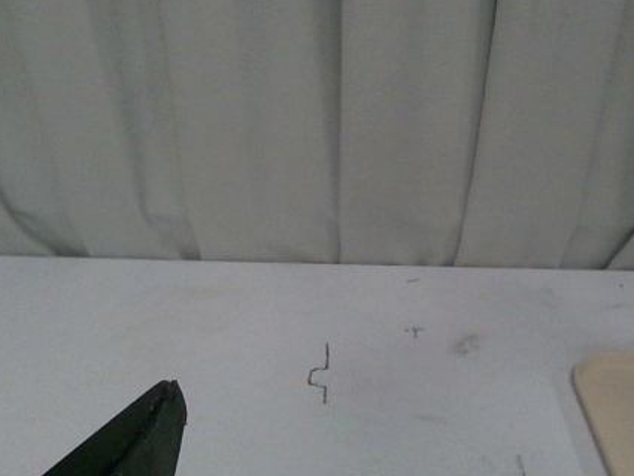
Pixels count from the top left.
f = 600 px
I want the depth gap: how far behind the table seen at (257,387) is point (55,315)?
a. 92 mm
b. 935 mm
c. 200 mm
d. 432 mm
a. 92 mm
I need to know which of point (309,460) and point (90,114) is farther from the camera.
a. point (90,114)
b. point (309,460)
a. point (90,114)
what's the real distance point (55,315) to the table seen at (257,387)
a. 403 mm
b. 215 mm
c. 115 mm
b. 215 mm
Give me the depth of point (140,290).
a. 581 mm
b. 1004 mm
a. 581 mm
